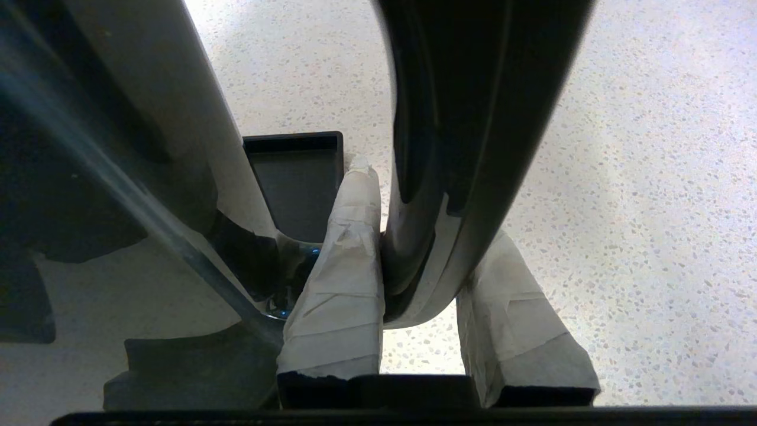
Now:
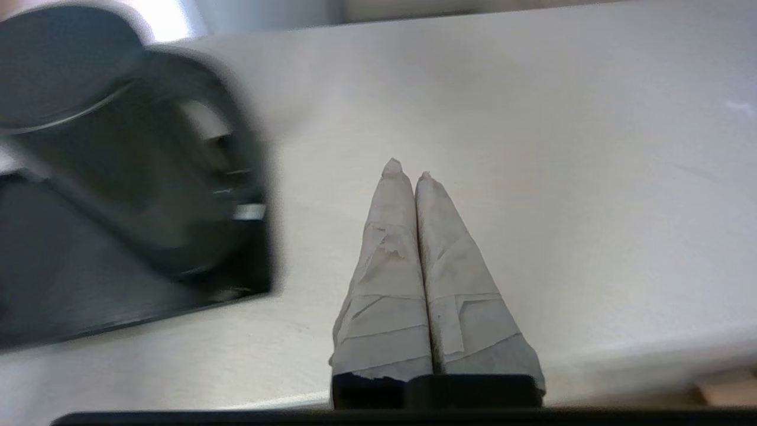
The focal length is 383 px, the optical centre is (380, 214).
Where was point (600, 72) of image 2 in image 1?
out of view
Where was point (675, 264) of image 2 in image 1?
out of view
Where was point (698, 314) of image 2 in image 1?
out of view
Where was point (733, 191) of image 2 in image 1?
out of view
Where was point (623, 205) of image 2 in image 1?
out of view
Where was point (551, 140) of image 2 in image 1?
out of view
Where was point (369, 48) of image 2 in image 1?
out of view
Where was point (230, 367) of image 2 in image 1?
out of view
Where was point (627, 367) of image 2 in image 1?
out of view
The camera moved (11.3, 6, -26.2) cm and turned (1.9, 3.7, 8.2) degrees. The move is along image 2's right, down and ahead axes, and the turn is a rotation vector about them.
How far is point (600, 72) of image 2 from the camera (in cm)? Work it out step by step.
Match in image 1: out of view, so can't triangulate
Estimated depth ≈ 58.9 cm
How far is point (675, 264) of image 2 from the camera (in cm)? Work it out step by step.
Match in image 1: out of view, so can't triangulate
Estimated depth ≈ 42.9 cm
